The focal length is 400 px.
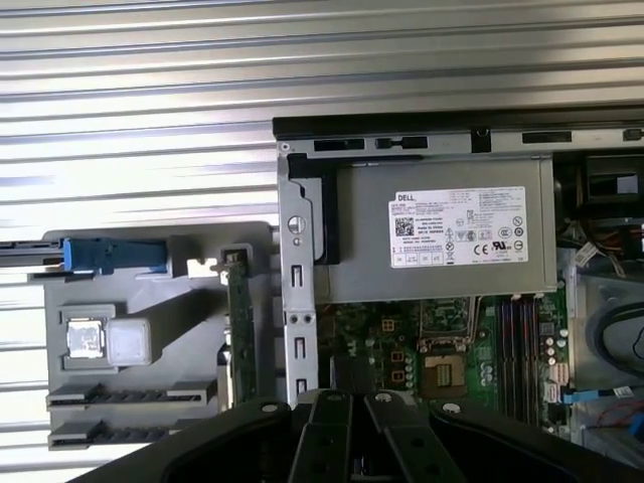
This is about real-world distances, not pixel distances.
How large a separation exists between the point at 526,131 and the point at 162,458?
0.220 metres

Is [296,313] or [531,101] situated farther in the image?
[531,101]

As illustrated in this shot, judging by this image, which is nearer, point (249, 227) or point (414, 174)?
point (414, 174)

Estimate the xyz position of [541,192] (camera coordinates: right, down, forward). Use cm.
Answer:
(12.4, -3.0, 22.3)

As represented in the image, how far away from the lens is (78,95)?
1.239 feet

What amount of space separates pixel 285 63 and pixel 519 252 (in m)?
0.274

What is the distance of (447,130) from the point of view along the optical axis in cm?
21.1

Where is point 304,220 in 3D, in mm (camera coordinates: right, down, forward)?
(-9, -13, 208)

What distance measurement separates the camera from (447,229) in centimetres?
22.3

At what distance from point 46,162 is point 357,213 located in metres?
0.332

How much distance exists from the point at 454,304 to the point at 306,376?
0.204 m

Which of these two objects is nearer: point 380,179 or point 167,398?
point 380,179

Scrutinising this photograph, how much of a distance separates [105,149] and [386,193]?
0.974ft

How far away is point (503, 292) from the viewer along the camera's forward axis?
224 mm

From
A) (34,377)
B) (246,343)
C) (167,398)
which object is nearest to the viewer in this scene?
(246,343)

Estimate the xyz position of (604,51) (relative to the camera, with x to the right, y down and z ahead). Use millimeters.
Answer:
(263, -181, 367)

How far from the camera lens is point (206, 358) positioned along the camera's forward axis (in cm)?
37.3

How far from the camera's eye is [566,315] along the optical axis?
369 mm

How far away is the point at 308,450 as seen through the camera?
8.5 cm

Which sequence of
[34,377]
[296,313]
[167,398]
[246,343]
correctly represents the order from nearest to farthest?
[296,313] < [246,343] < [167,398] < [34,377]

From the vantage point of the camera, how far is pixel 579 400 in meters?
0.380

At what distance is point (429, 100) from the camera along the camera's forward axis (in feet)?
1.223

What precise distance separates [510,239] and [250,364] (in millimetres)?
233
